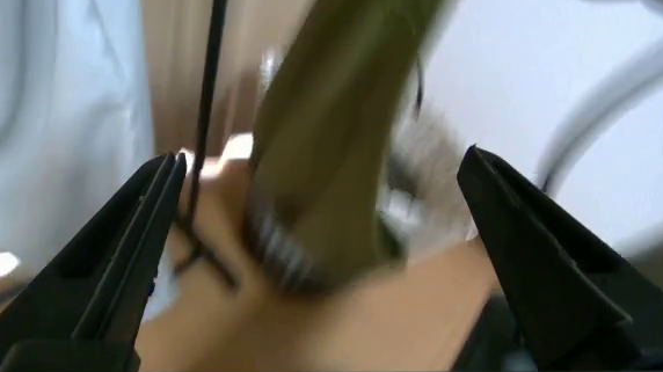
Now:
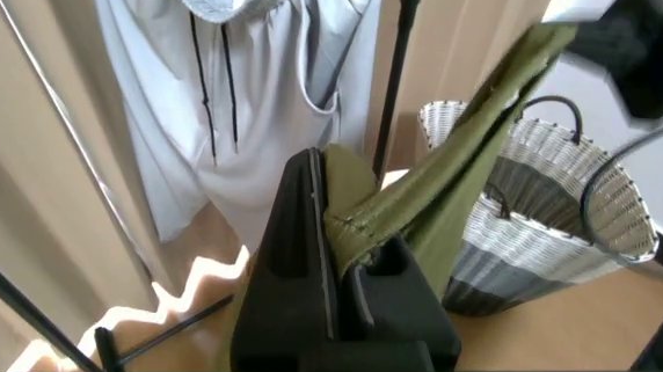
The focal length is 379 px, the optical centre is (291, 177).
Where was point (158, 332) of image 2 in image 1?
out of view
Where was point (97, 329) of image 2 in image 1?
out of view
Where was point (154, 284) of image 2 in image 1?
out of view
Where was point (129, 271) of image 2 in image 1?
out of view
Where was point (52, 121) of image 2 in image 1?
out of view
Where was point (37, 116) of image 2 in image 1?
out of view
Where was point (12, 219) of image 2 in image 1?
out of view
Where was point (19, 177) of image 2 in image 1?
out of view
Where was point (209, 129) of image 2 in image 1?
out of view
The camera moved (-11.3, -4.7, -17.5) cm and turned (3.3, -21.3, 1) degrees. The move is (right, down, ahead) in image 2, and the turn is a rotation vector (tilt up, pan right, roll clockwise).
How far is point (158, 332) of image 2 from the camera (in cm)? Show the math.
In image 1: out of view, so can't triangulate
Estimated depth ≈ 100.3 cm
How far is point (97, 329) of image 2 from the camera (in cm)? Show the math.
In image 1: out of view, so can't triangulate
Estimated depth ≈ 94.2 cm
